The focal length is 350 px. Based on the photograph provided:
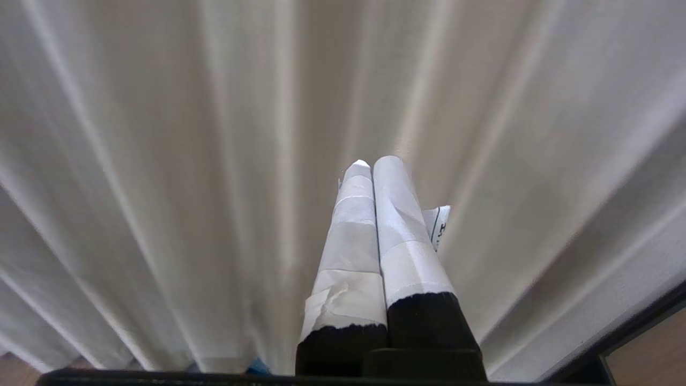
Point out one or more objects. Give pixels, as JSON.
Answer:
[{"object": "curtains", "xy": [161, 161]}]

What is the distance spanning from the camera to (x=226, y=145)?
1.822 feet

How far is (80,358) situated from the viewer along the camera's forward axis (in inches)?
38.72
